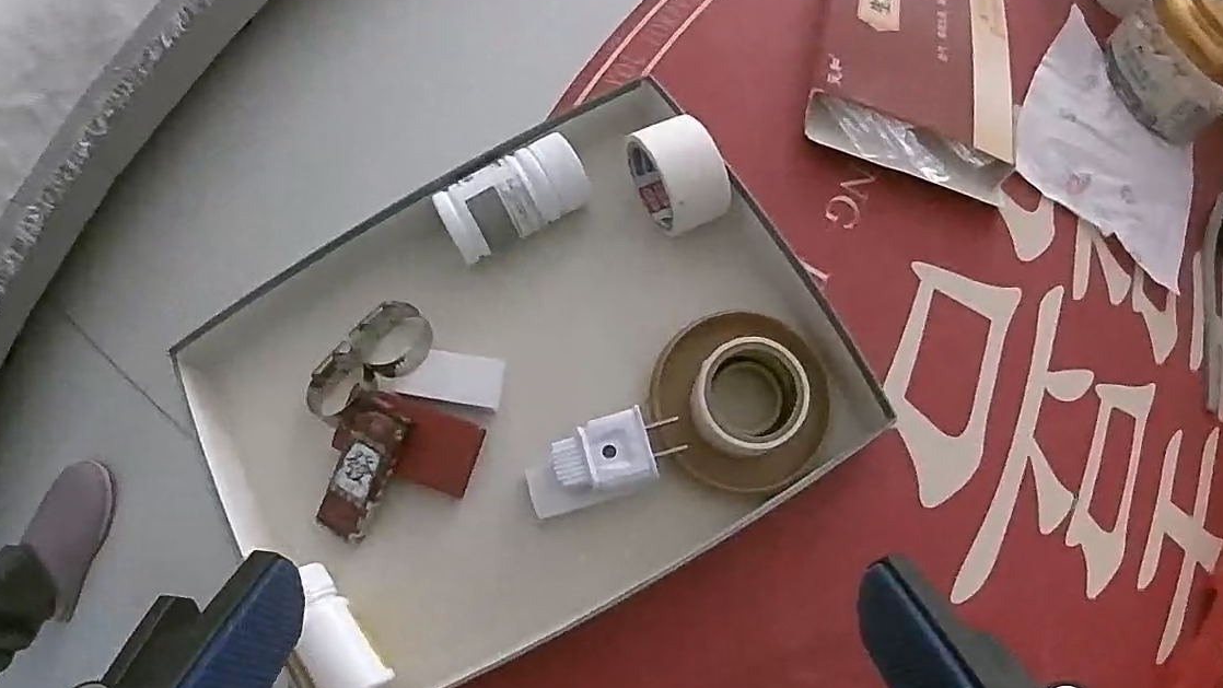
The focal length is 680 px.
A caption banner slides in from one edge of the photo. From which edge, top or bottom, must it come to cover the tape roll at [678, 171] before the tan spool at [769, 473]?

top

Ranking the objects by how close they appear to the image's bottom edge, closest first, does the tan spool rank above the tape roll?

yes

